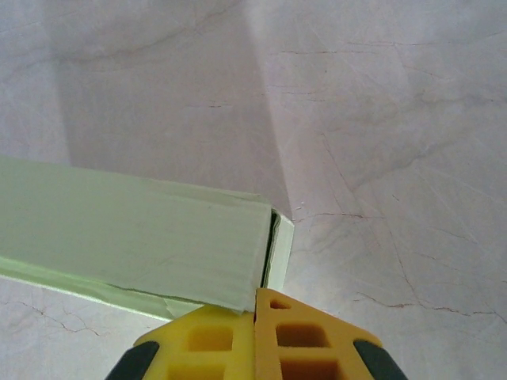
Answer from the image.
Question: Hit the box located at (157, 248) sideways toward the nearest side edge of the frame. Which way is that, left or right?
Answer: Left.

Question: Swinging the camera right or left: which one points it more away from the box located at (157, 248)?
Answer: Right.

